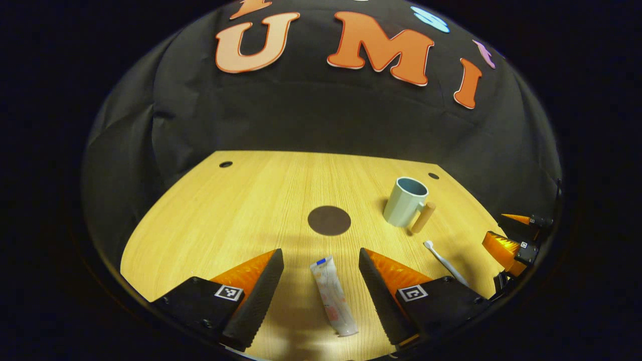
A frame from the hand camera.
Input: Identify the one closer to the camera: the pale blue cup located at x=404, y=201 or the pale wooden desktop located at x=241, y=200.
Output: The pale blue cup.
Input: How far do you reckon the pale blue cup located at x=404, y=201 is from point x=417, y=288, in centimetres? Write numbers in words.
Output: Twenty-four centimetres.
Input: Depth check: is the wooden handle located at x=423, y=218 in front of the dark round coaster located at x=329, y=220 from the camera's point of view? Reply YES or NO.
Output: YES.
Input: Which of point x=194, y=257 and point x=264, y=99 is at the greater distance from the camera?
Output: Point x=264, y=99.
